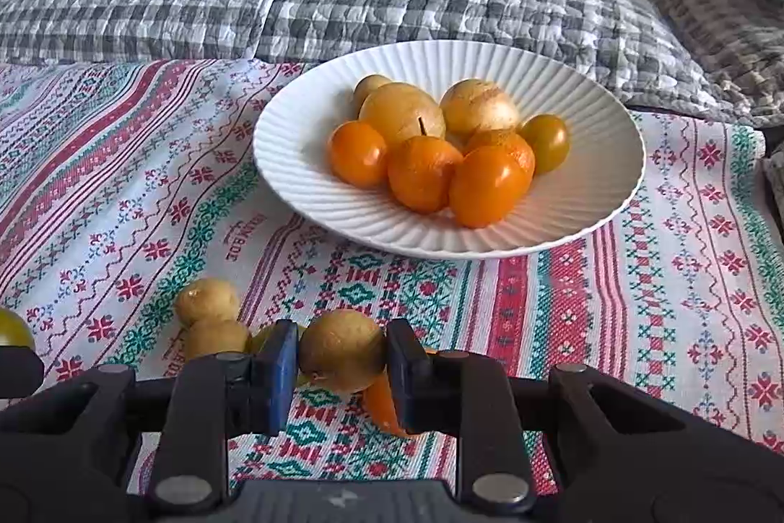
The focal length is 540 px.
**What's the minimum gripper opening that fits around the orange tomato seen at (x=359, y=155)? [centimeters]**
3cm

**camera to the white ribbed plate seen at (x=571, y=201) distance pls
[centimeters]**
24cm

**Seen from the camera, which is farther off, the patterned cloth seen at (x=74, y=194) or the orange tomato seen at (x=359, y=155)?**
The patterned cloth

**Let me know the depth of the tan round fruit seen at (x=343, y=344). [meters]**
0.13m

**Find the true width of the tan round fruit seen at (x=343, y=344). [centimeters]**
2cm

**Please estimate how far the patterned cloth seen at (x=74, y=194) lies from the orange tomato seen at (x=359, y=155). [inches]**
7in

